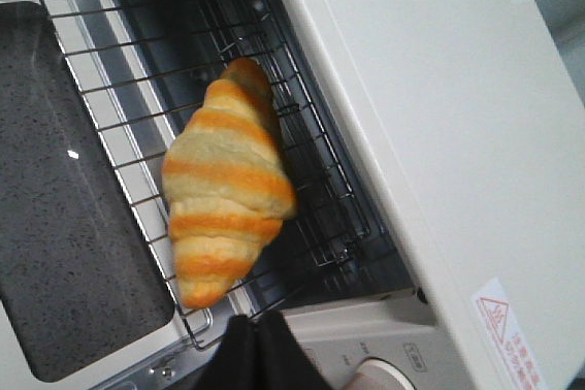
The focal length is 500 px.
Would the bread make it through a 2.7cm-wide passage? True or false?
false
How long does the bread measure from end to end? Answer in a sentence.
The object referred to as the bread is roughly 12.0cm long.
